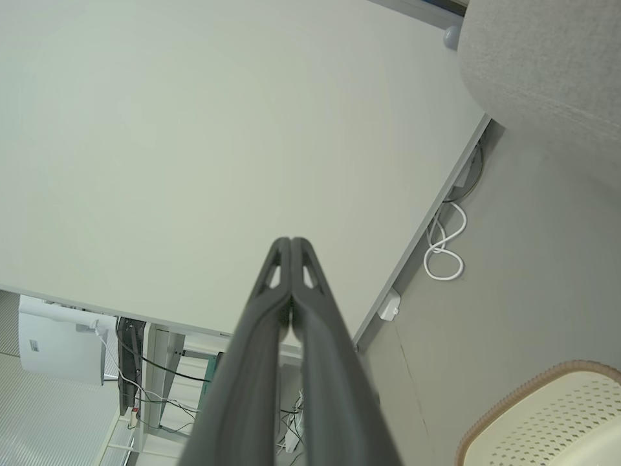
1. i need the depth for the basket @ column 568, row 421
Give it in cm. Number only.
40.8
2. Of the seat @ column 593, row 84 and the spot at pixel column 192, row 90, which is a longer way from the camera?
spot at pixel column 192, row 90
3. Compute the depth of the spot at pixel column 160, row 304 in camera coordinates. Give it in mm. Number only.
925
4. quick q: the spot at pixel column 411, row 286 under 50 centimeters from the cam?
no
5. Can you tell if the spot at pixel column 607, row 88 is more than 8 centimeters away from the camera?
yes
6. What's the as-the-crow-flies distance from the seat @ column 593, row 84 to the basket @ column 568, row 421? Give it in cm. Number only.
43.2
